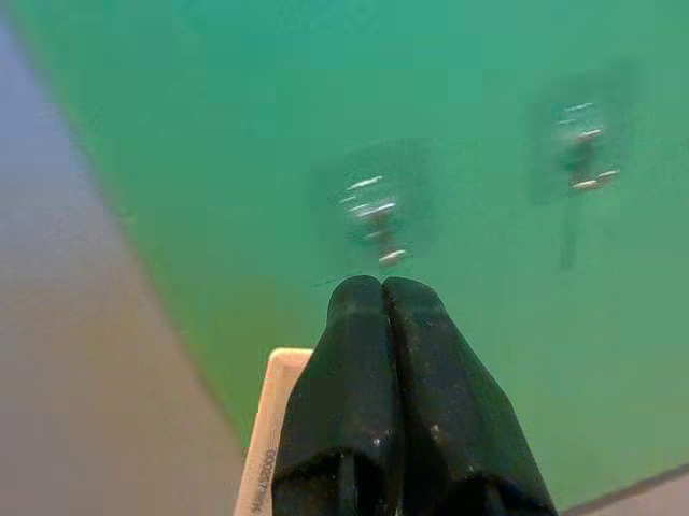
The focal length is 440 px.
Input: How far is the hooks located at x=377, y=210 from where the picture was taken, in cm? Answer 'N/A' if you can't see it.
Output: 19.5cm, roughly.
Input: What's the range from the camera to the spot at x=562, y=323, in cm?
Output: It's roughly 25.5cm from the lens.
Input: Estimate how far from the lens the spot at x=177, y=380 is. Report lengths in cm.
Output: Estimated at 21.4cm.
